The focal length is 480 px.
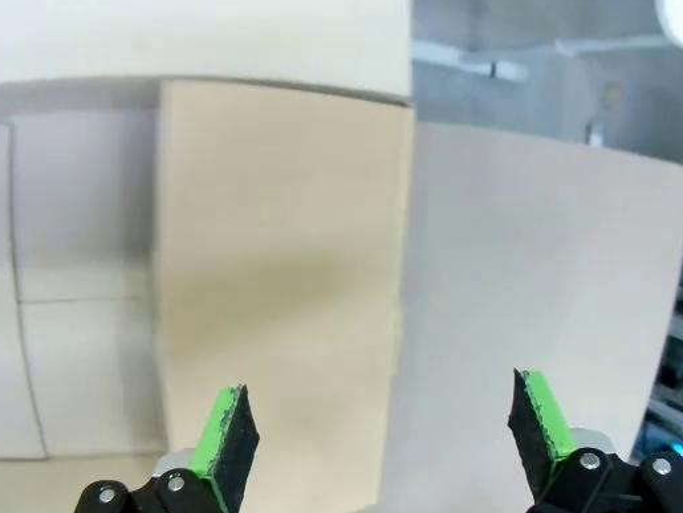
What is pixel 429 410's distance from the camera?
0.411 metres

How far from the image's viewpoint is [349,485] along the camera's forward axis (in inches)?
10.13

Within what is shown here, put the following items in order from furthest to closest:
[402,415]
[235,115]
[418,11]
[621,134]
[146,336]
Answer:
[621,134]
[418,11]
[402,415]
[146,336]
[235,115]

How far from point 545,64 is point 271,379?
4.972 feet

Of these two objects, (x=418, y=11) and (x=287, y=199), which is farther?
(x=418, y=11)

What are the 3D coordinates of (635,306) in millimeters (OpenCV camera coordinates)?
(343, 56, 490)

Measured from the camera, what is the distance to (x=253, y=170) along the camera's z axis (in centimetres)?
20.0

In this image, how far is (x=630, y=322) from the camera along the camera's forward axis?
493mm

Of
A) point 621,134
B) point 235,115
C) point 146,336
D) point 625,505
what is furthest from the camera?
point 621,134

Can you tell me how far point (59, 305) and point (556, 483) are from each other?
297 millimetres

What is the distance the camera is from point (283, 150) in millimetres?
204

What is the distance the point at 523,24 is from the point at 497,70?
0.216 m

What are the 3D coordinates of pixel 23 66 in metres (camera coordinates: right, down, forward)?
(-0.136, -0.082, 0.164)

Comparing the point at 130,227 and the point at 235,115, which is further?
the point at 130,227

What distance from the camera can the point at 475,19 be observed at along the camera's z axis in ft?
4.176

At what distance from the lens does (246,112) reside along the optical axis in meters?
0.194

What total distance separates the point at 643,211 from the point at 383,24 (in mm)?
403

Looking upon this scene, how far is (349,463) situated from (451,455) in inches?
8.73

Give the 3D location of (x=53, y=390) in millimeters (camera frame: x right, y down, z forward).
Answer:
(-199, 89, 284)

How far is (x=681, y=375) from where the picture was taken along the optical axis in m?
1.553

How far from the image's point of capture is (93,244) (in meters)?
0.277

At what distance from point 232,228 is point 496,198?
0.258 meters

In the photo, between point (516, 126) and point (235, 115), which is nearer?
point (235, 115)
